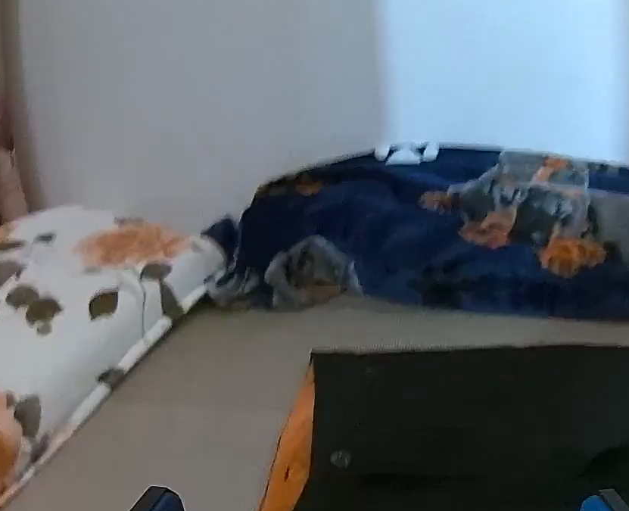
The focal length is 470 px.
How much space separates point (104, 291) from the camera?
52.4 centimetres

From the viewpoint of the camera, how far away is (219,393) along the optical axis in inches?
17.30

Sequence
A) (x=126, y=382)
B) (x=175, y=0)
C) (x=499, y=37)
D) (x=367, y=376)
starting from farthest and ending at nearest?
(x=175, y=0), (x=499, y=37), (x=126, y=382), (x=367, y=376)

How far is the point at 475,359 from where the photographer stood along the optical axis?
1.311ft

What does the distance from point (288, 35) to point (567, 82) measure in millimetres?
395

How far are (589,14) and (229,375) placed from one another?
65.3 centimetres

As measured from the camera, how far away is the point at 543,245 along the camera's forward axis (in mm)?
484

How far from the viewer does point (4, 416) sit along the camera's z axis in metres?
0.35

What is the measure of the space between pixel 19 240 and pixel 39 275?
0.398ft

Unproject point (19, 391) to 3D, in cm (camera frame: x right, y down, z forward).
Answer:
(-29.5, 11.2, 37.7)

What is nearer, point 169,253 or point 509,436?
point 509,436

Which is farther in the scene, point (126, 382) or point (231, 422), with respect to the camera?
point (126, 382)

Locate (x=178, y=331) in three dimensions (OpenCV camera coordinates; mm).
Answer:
(-178, 93, 582)

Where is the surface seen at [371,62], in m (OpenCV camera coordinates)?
(0.070, -0.276, 0.617)

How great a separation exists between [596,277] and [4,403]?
0.64m

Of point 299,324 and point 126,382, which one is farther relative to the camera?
point 299,324

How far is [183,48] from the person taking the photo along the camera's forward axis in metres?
0.68

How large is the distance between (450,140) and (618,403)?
0.42m

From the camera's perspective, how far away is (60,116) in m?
0.78

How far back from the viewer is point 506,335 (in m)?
0.47

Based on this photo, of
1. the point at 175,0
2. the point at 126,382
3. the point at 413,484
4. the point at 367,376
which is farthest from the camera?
the point at 175,0

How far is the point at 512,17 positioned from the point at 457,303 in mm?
403

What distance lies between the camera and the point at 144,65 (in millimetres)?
709
